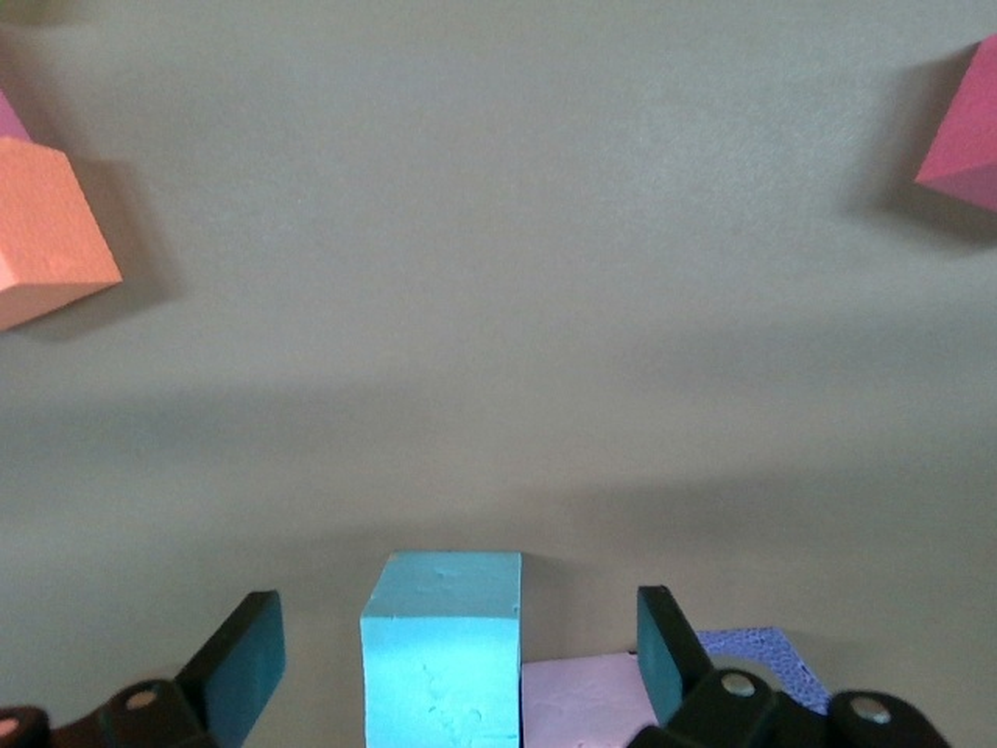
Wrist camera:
If the photo were rotated 90 degrees clockwise, would the purple block seen at (759, 652) appear above or below the light blue block seen at (440, 642)?
Below

Should the camera swing right or left to carry the purple block seen at (759, 652) away from the centre of the view?
Left

Which direction, right or left, would the pink block seen at (578, 702) travel in this view if relocated to the gripper's other side?
Left

